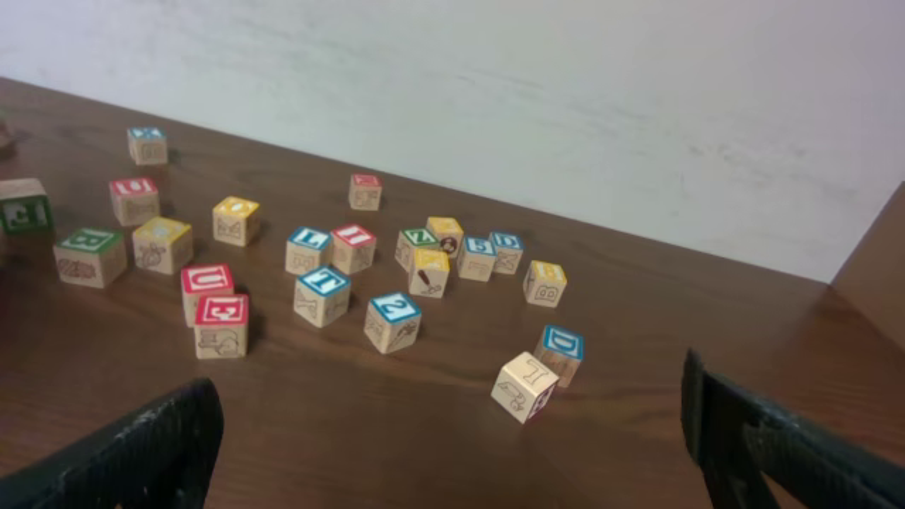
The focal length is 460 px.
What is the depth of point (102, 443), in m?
0.065
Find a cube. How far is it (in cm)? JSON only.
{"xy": [526, 381], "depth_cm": 30.7}
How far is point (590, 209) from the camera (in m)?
0.631
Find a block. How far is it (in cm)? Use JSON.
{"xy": [92, 262], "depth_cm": 31.4}
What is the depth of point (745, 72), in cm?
53.5
